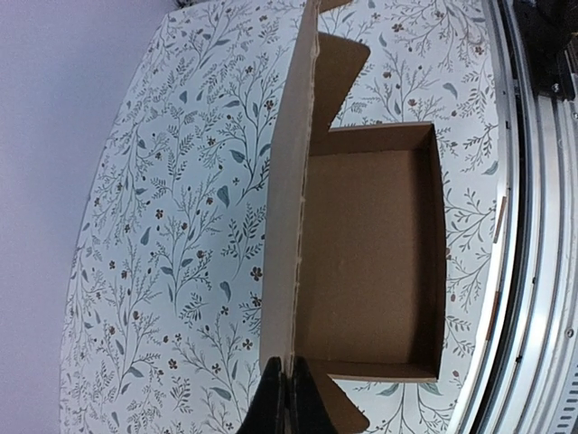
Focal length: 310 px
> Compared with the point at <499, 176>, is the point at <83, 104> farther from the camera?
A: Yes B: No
A
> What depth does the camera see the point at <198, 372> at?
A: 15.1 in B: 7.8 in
A
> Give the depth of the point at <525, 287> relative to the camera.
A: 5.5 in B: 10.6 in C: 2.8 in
B
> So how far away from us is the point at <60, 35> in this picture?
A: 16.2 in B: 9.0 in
A
